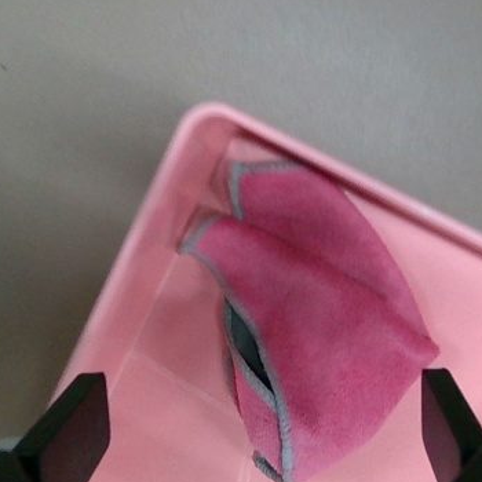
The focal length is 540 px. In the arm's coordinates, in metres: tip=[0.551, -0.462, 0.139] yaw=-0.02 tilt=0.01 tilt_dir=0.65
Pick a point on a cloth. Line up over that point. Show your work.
Cloth: at (320, 307)
Spot straight below the gripper: (278, 270)
Error right in the image ≈ 0.021 m
Error up in the image ≈ -0.020 m
Image right, in the arm's axes = (cos(yaw), sin(yaw)) = (cos(-0.02), sin(-0.02)) = (1.000, -0.020)
Image up, in the arm's axes = (-sin(yaw), cos(yaw)) = (0.020, 1.000)
Move = error right × image right + error up × image up = 0.021 × (1.000, -0.020) + (-0.020) × (0.020, 1.000) = (0.021, -0.020) m
Goal = tip + move = (0.551, -0.462) + (0.021, -0.020) = (0.572, -0.482) m
Length of the move = √(0.021² + (-0.020)²) = 0.029 m
Lined up before the move (within 0.02 m)? 0.029 ≥ 0.02, so no
